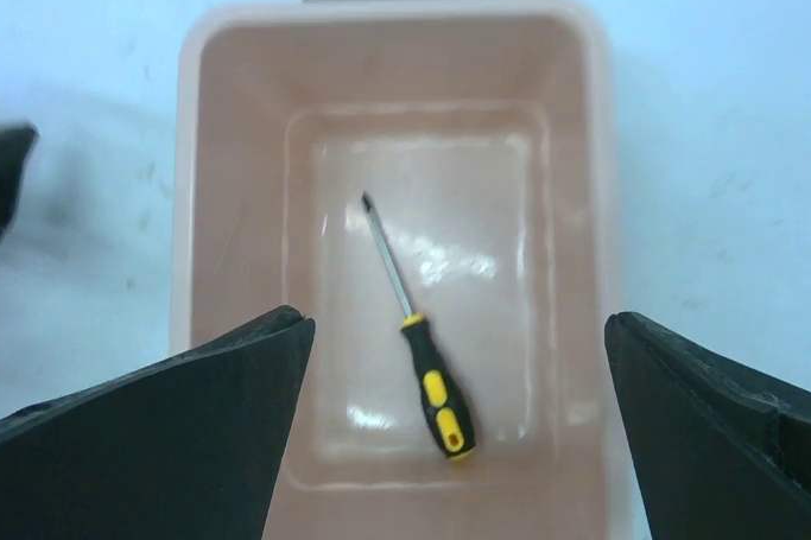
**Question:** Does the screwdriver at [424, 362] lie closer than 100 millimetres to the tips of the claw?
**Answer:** no

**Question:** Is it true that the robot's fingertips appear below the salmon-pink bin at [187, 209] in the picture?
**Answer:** yes

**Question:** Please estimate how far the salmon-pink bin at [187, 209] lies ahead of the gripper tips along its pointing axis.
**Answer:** ~9.6 centimetres

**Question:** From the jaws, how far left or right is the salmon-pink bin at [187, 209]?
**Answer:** 13.3 centimetres to the left

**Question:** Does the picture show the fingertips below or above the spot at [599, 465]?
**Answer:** above

